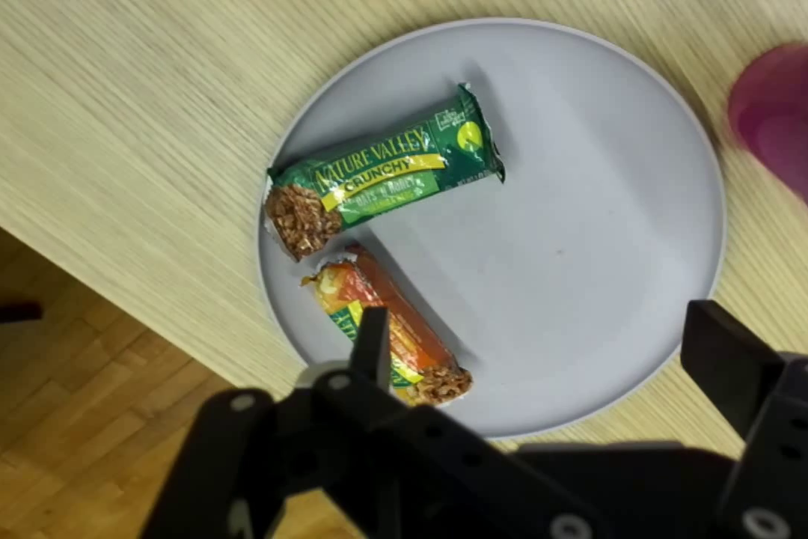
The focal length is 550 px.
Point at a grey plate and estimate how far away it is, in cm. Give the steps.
Position in the image: (551, 266)
Edges: (404, 291), (674, 91)
Apparent size = √((674 − 404)² + (291 − 91)²) = 336 px
Physical size ≈ 18.2 cm
Depth = focal length × physical size ÷ apparent size = 550 × 18.2 ÷ 336 = 29.8 cm
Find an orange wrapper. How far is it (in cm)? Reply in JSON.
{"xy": [354, 285], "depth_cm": 30.1}
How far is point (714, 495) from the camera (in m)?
0.087
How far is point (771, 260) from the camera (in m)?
0.324
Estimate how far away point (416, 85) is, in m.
0.277
